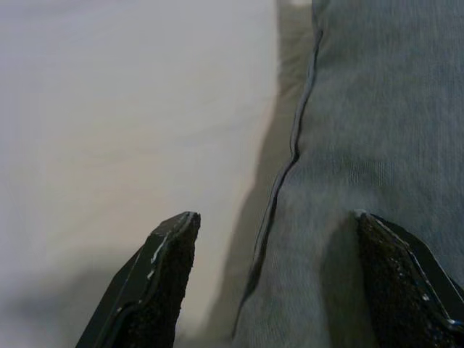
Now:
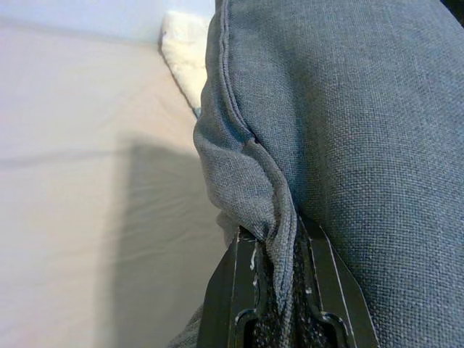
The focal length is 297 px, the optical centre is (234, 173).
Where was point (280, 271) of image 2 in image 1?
moved
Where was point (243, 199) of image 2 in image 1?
moved
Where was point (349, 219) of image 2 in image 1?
moved
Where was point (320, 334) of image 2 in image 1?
on the gripper
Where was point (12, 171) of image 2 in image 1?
[84, 20]
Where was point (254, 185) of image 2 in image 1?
moved
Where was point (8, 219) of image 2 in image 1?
[97, 76]
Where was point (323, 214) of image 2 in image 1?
moved
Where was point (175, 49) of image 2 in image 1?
out of view
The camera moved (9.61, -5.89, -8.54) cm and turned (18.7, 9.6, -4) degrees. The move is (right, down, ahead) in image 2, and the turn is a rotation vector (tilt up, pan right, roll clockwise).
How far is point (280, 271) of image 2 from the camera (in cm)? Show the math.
Same point in image 1: it moved, so can't triangulate
Estimated depth ≈ 7.3 cm
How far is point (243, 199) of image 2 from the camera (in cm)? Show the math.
Same point in image 1: it moved, so can't triangulate
Estimated depth ≈ 9.7 cm
